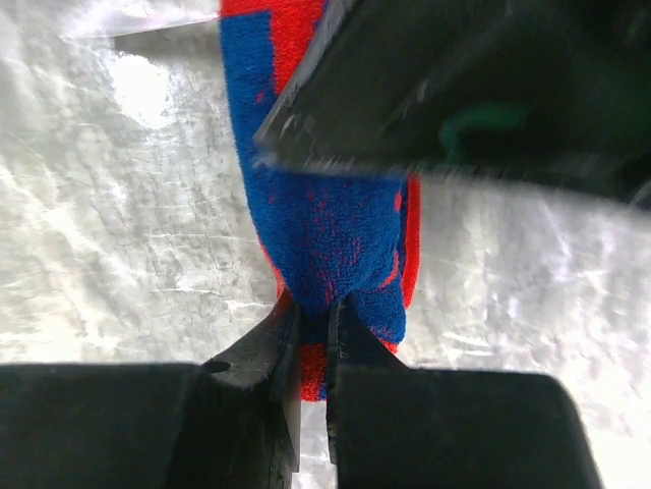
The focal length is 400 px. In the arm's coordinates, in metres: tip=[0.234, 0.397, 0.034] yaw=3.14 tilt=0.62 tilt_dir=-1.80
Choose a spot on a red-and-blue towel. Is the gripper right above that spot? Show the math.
Red-and-blue towel: at (340, 236)
Going straight down, the gripper lands at: (313, 270)
Gap right in the image ≈ 0.003 m
Gap up in the image ≈ 0.029 m
Image right, in the arm's axes = (cos(yaw), sin(yaw)) = (cos(3.14), sin(3.14)) = (-1.000, 0.002)
Image up, in the arm's axes = (-sin(yaw), cos(yaw)) = (-0.002, -1.000)
Move = gap right × image right + gap up × image up = 0.003 × (-1.000, 0.002) + 0.029 × (-0.002, -1.000) = (-0.003, -0.029) m
Goal = tip + move = (0.234, 0.397) + (-0.003, -0.029) = (0.231, 0.368) m
Distance to move = √((-0.003)² + (-0.029)²) = 0.029 m
Lined up (within 0.02 m)? 0.029 ≥ 0.02, so no
